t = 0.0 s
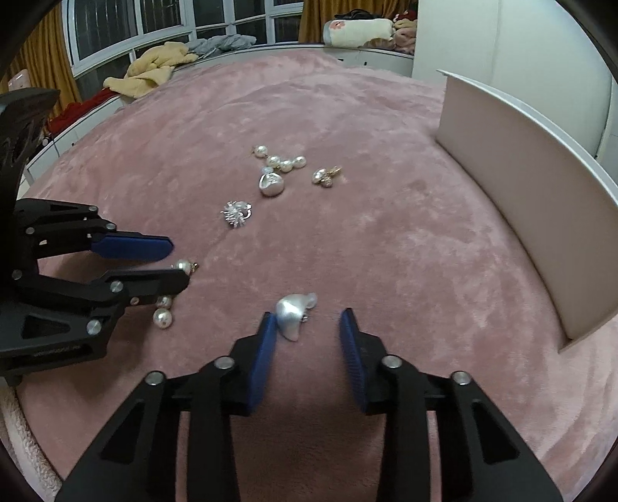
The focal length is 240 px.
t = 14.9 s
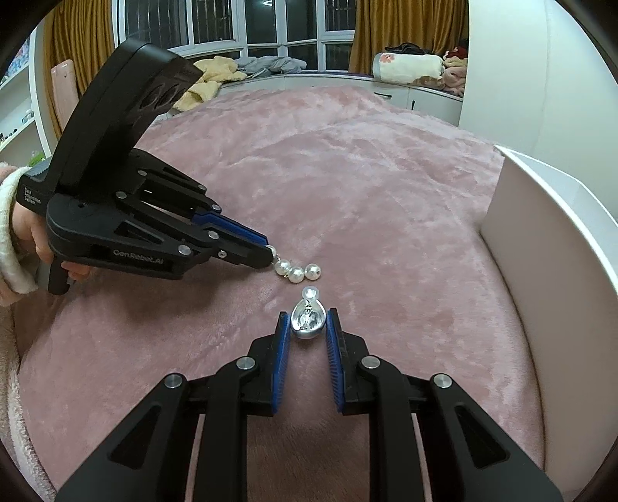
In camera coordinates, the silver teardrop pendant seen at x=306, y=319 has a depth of 12 centimetres.
